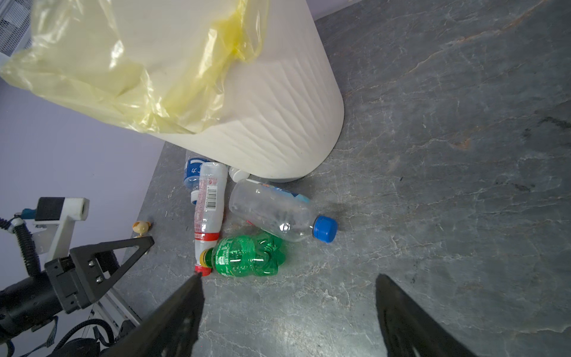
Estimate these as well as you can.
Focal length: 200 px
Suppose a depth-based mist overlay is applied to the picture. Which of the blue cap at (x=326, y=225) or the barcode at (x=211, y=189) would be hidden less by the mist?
the blue cap

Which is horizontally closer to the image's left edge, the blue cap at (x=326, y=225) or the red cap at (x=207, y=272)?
the red cap

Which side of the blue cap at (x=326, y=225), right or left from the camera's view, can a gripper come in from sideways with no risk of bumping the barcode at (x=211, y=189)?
right

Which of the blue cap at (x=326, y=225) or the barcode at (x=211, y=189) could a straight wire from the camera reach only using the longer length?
the barcode

